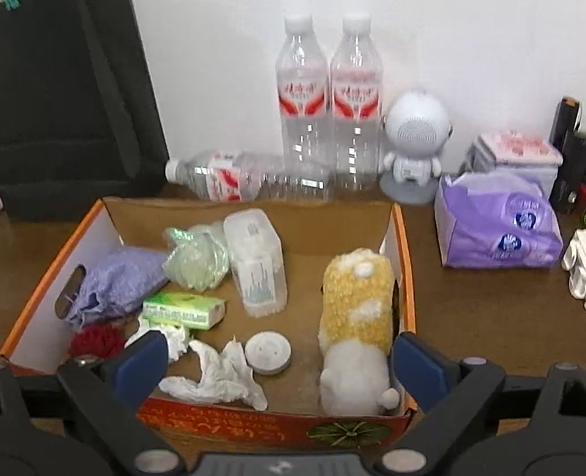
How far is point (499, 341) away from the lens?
13.98 inches

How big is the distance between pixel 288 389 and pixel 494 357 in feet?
0.61

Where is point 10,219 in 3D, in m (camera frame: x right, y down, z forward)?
(-0.444, -0.029, 0.557)

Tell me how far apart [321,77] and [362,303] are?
0.28m

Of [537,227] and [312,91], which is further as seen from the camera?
[312,91]

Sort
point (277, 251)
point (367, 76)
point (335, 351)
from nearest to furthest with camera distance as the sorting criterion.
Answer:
1. point (335, 351)
2. point (277, 251)
3. point (367, 76)

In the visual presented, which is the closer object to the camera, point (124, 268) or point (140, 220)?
point (124, 268)

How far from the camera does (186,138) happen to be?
1.916 ft

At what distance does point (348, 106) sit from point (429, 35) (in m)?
0.14

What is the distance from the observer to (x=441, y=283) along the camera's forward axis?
416mm

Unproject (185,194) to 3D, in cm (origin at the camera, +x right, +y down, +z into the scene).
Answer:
(-14.8, -5.9, 56.8)

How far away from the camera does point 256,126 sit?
0.56 m

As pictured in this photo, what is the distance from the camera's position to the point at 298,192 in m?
0.48

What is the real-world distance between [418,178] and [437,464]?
1.644 ft

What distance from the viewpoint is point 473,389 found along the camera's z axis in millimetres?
78

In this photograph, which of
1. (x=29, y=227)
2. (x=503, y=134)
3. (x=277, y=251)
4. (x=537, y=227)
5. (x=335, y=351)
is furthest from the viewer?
(x=29, y=227)

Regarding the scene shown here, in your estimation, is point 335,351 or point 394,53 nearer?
point 335,351

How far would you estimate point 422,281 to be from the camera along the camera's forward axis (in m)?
0.42

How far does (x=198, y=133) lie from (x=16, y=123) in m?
0.26

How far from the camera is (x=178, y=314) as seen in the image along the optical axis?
35.5 centimetres

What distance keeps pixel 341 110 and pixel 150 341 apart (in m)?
0.41

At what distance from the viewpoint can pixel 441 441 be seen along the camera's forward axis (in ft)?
0.20

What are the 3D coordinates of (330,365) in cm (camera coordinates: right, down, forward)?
(2.7, 9.1, 29.2)
